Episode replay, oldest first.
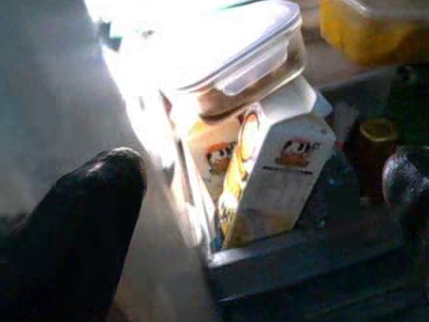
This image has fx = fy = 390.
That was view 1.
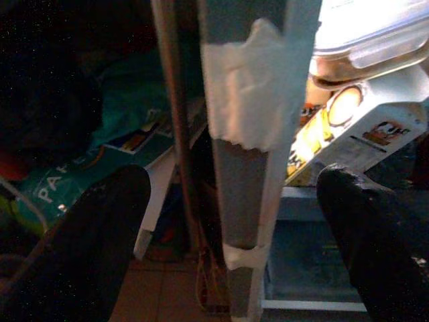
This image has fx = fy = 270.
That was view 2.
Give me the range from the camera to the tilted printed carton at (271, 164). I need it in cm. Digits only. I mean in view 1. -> 36.0
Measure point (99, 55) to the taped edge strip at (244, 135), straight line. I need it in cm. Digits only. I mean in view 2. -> 48.3
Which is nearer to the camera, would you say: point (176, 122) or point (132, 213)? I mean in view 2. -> point (132, 213)
